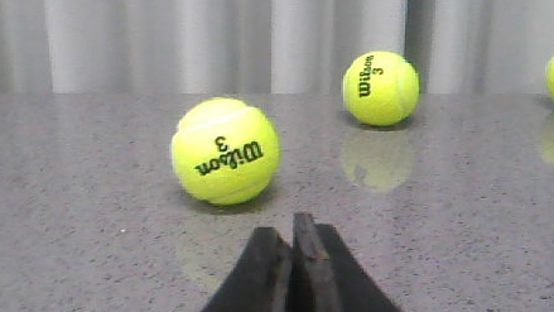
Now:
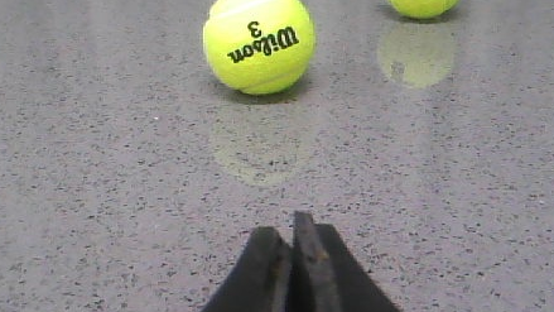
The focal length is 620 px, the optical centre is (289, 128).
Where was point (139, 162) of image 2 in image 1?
[105, 278]
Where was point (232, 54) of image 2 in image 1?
[199, 167]
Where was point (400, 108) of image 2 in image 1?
[362, 218]
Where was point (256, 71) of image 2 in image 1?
[223, 183]
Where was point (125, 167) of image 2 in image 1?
[90, 283]
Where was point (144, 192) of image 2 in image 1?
[110, 311]
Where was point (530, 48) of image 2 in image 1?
[483, 157]
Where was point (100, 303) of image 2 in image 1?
out of view
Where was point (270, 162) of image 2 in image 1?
hidden
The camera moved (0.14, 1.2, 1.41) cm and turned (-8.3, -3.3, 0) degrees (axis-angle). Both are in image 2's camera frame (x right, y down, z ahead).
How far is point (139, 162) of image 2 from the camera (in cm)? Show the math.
Same point in image 1: (105, 278)
Lens distortion: small
With the camera's turn undone = (105, 278) rotated by (8.3, 3.3, 0) degrees = (147, 184)
Parallax in y = 184 - 162 = 22 px
Pixels from centre = 184 - 128 = 56 px
Depth = (focal length * move down - pixels from centre * move ahead) / parallax = (620 * 1.2 - 56 * 1.41) / 22 = (744 - 78.96) / 22 = 665.04 / 22 = 30.2 cm
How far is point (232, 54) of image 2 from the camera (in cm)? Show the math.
Same point in image 1: (199, 167)
Lens distortion: small
With the camera's turn undone = (199, 167) rotated by (8.3, 3.3, 0) degrees = (235, 77)
Parallax in y = 77 - 54 = 23 px
Pixels from centre = 77 - 128 = -51 px
Depth = (focal length * move down - pixels from centre * move ahead) / parallax = (620 * 1.2 - (-51) * 1.41) / 23 = (744 - (-71.91)) / 23 = 815.91 / 23 = 35.5 cm
